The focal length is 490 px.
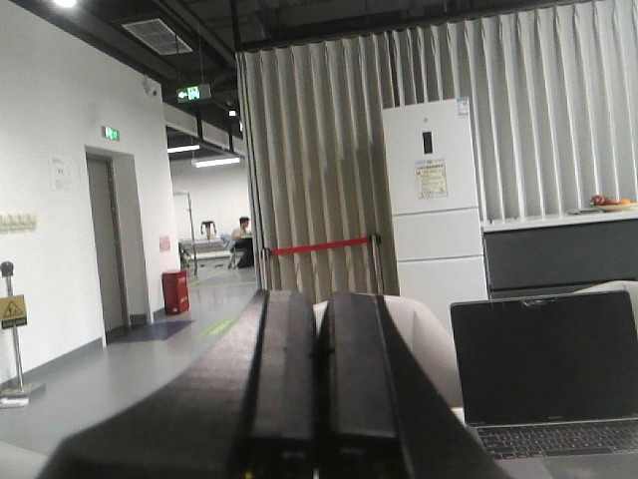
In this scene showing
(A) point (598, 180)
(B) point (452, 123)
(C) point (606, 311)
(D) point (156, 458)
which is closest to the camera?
(D) point (156, 458)

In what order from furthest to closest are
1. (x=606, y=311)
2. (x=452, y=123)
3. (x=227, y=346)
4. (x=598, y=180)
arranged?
(x=598, y=180) > (x=452, y=123) > (x=606, y=311) > (x=227, y=346)

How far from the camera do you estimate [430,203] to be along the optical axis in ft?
11.225

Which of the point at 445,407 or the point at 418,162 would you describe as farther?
the point at 418,162

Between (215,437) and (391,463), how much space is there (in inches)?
0.99

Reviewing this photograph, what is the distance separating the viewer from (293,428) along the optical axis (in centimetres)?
7.3

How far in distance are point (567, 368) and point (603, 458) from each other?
16.5cm

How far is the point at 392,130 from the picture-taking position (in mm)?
3437

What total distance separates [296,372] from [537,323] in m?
0.869

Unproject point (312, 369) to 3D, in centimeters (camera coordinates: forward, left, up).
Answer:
(8.6, 0.1, -2.7)

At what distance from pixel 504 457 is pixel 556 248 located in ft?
10.072

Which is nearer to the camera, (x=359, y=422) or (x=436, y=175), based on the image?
(x=359, y=422)

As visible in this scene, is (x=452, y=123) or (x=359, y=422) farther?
(x=452, y=123)

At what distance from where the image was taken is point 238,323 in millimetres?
97

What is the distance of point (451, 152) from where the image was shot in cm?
337.6

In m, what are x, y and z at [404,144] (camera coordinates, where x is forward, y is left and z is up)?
(3.428, -0.591, 0.512)

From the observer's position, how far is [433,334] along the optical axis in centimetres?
119.6

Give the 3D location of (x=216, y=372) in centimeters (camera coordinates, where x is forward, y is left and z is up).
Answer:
(8.2, 1.7, -2.6)

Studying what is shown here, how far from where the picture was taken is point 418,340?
120.9 centimetres

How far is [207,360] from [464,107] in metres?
3.496

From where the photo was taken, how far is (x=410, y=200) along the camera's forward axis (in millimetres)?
3447

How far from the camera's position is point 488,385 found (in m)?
0.845

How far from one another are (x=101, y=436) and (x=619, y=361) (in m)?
0.950
